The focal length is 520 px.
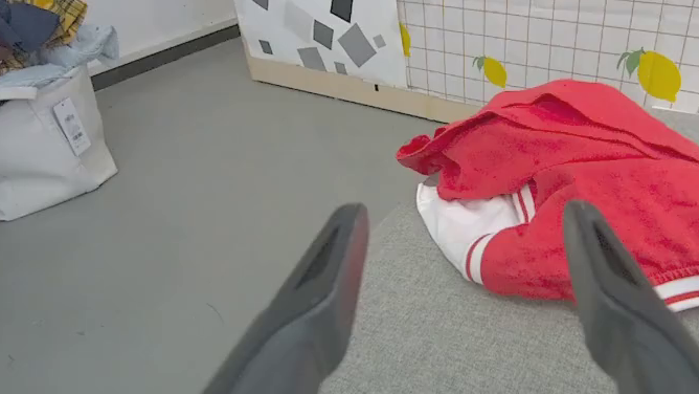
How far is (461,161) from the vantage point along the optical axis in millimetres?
371

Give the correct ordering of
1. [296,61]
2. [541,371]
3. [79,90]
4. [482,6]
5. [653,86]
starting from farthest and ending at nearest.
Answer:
[296,61], [79,90], [482,6], [653,86], [541,371]

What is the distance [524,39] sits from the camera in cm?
102.0

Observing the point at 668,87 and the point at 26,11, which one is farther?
the point at 26,11

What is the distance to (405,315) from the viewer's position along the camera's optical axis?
300mm

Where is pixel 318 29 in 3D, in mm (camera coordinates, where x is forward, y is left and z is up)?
(1359, 78, 437)

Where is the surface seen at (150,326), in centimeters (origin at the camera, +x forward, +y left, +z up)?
(87.7, 30.9, -20.3)

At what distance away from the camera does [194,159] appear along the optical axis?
131.5 centimetres

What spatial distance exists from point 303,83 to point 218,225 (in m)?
0.589

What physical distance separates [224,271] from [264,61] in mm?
802

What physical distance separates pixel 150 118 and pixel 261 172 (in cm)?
51.2

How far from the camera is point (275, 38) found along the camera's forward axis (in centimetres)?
146.8

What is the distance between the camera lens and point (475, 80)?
1.148 metres

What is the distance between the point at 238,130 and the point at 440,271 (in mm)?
1162

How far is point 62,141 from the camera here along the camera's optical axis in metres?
1.153

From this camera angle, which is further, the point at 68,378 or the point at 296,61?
the point at 296,61

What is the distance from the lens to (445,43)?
1.147 metres

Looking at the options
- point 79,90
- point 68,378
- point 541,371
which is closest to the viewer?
point 541,371

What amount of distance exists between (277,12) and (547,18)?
2.431 ft

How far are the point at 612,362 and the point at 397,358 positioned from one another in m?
0.196

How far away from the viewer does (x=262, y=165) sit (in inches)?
48.97

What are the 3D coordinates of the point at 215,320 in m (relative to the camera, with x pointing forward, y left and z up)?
(0.863, 0.208, -0.193)

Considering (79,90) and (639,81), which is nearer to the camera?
(639,81)
